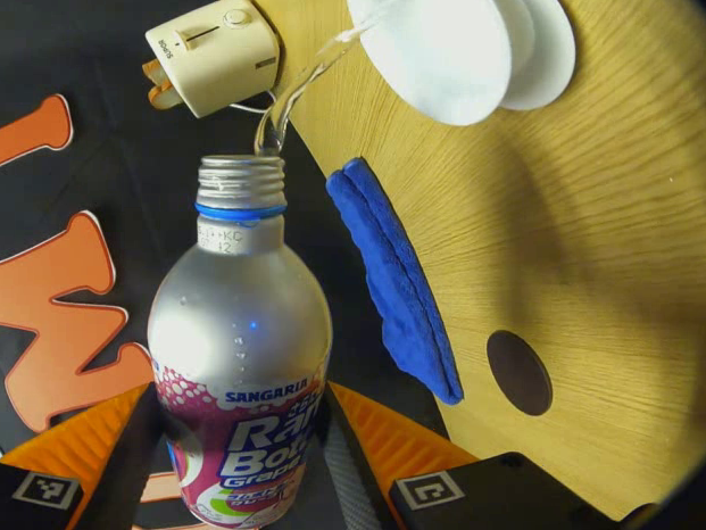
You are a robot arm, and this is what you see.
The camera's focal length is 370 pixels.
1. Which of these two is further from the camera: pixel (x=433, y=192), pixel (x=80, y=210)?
I think pixel (x=80, y=210).
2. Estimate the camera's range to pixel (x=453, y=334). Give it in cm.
Somewhere near 37.3 centimetres.
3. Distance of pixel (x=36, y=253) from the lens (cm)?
Looks like 41.8 centimetres.
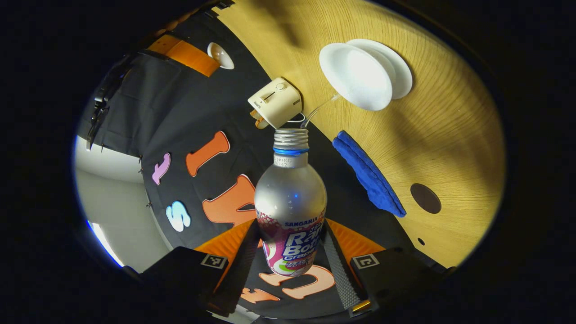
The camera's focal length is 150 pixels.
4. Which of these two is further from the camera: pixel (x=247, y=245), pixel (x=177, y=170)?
I think pixel (x=177, y=170).
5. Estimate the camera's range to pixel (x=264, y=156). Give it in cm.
Somewhere near 61.4 centimetres.
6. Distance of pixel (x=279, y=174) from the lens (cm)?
Looks like 10.2 centimetres.
